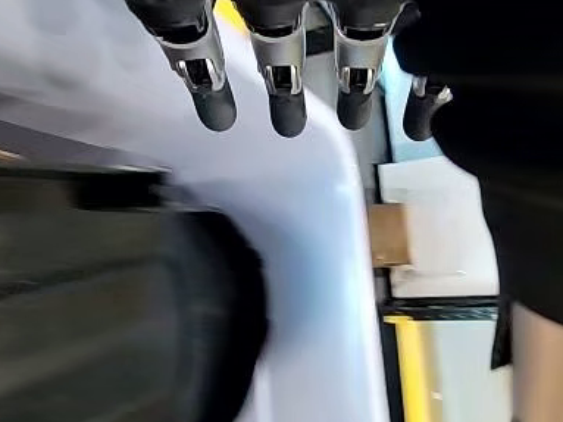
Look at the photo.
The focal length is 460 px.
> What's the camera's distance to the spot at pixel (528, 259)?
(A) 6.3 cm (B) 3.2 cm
(A) 6.3 cm
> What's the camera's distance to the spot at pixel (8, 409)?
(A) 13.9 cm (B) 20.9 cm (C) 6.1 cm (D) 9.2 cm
(A) 13.9 cm
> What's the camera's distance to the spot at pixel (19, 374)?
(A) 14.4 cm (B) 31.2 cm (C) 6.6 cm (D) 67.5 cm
(A) 14.4 cm
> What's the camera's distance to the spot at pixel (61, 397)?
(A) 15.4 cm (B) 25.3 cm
(A) 15.4 cm
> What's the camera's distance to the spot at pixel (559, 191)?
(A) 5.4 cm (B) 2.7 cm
(A) 5.4 cm
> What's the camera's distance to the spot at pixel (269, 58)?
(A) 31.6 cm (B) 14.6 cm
(B) 14.6 cm
